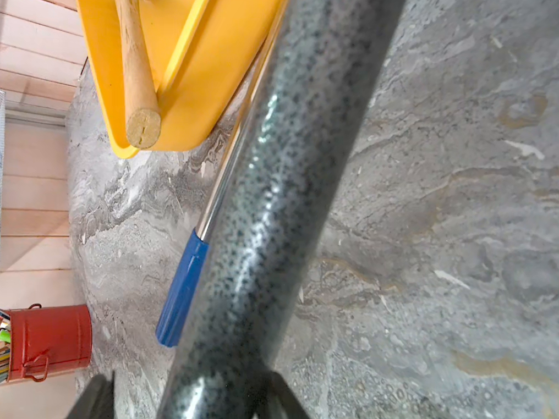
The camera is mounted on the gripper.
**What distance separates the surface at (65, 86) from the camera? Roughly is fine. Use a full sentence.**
The range from the camera to the surface at (65, 86) is 0.72 meters.

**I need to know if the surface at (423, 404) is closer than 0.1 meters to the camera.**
No.

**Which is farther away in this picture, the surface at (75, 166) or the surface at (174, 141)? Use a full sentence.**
Of the pair the surface at (75, 166) and the surface at (174, 141), the one farther out is the surface at (75, 166).

